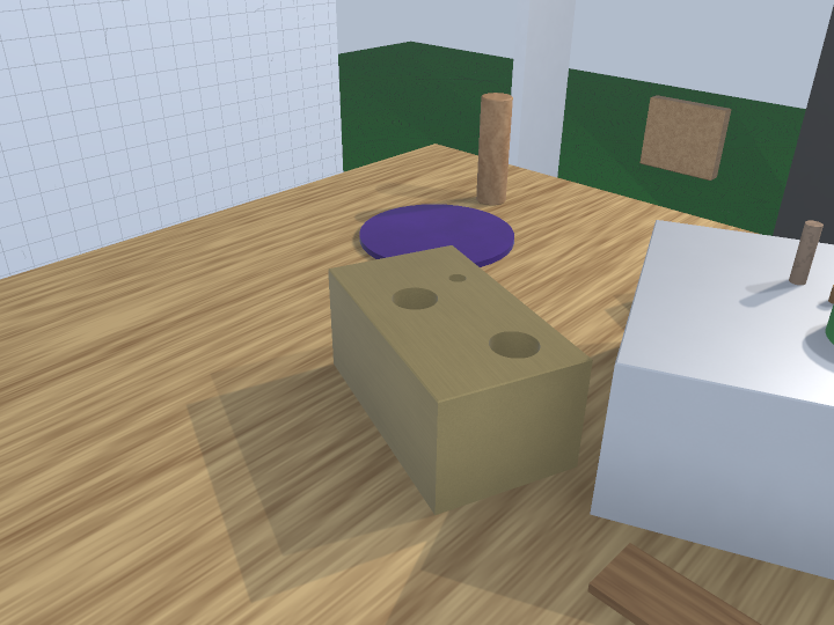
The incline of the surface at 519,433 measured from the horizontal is 90 deg.
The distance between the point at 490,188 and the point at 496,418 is 29.5 cm.
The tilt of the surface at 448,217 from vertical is 90 deg.
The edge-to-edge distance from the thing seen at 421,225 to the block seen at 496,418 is 7.1 cm.
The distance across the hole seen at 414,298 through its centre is 1.9 cm.
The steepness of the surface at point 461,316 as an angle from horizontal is 0 deg.
